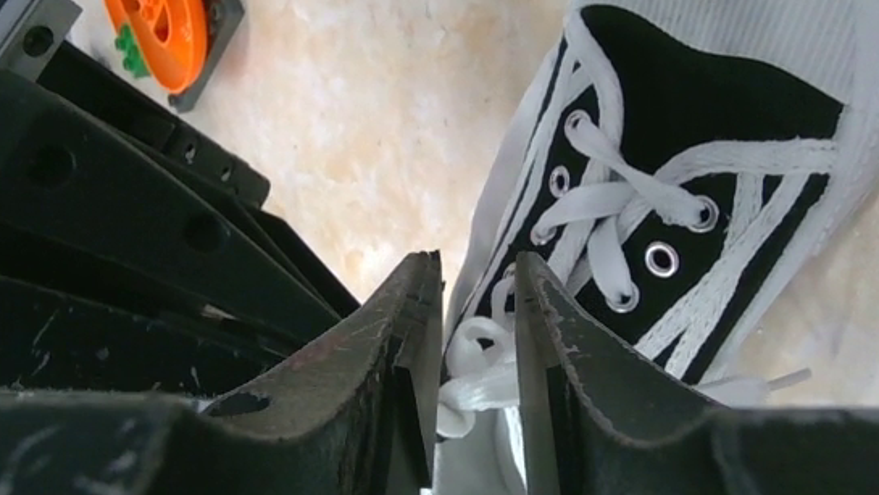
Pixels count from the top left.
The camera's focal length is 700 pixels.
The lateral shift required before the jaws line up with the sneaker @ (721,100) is 6 cm to the right.
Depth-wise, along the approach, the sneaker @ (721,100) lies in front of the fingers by 3 cm.
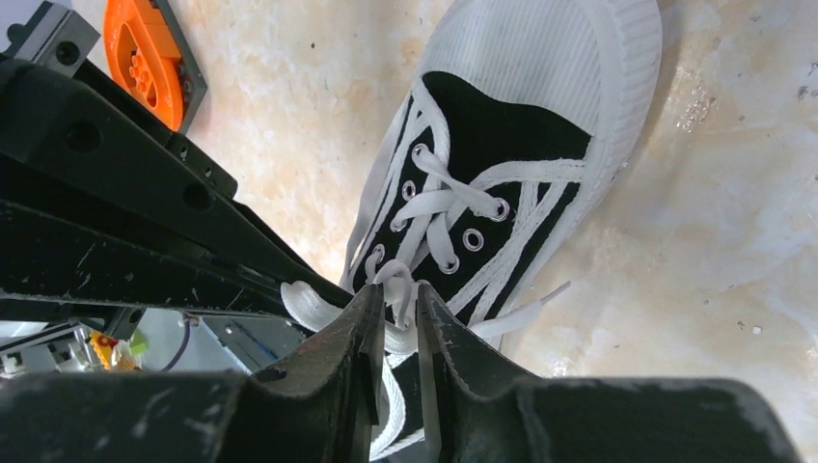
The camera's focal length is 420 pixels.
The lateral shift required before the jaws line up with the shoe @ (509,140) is 4 cm to the right.
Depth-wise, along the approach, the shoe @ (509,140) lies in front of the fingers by 4 cm.
